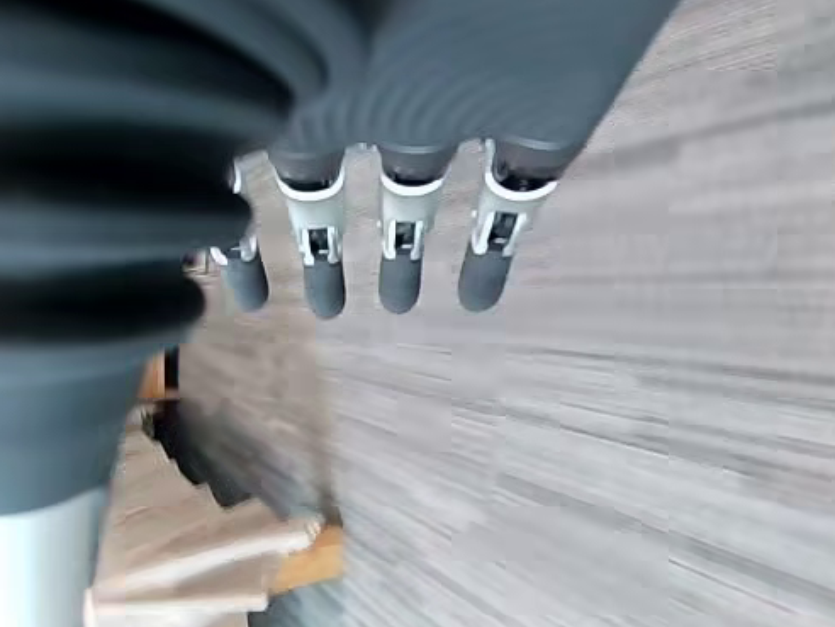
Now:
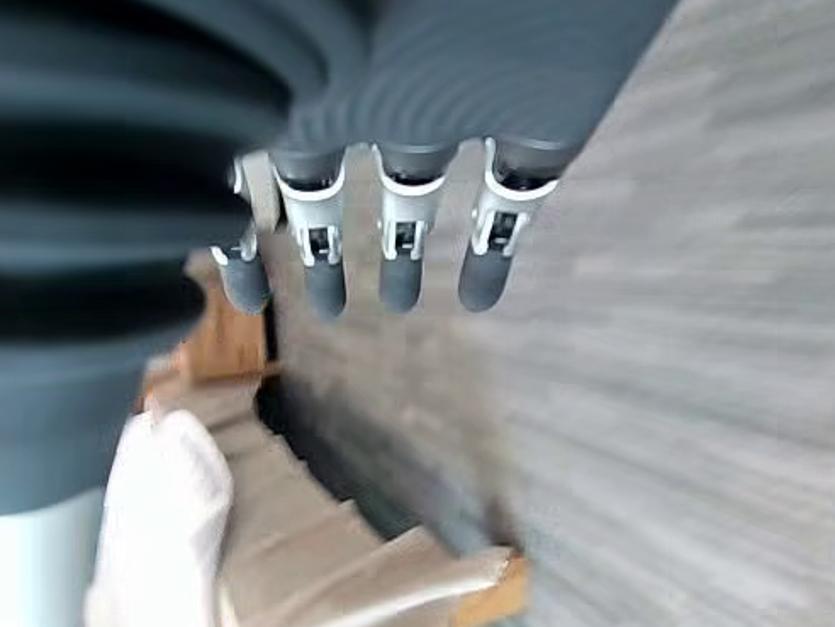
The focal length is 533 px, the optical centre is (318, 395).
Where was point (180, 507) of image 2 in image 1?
hidden
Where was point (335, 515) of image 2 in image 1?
[193, 495]
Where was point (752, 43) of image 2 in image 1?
hidden
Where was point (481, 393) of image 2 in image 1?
[319, 397]
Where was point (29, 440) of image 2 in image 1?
on the gripper
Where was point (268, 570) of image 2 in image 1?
[127, 530]
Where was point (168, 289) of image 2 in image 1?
on the gripper
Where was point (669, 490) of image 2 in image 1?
[420, 453]
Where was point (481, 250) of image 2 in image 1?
on the gripper
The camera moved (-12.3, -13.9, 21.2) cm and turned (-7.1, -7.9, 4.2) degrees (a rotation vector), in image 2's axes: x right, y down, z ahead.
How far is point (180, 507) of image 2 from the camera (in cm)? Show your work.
Match in image 1: hidden, so can't triangulate
Estimated depth ~ 102.6 cm
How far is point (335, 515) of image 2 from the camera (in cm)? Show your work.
Match in image 1: (193, 495)
Lens distortion: small
With the camera's turn undone = (193, 495) rotated by (7.1, 7.9, -4.2) degrees = (275, 432)
Shift in y = 432 - 515 = -83 px
Pixels from centre = 432 - 395 = 37 px
Depth = (focal length * move down - pixels from centre * move ahead) / shift = (533 * (-13.9) - 37 * 21.2) / (-83) = (-7408.7 - 784.4) / (-83) = -8193.1 / (-83) = 98.7 cm
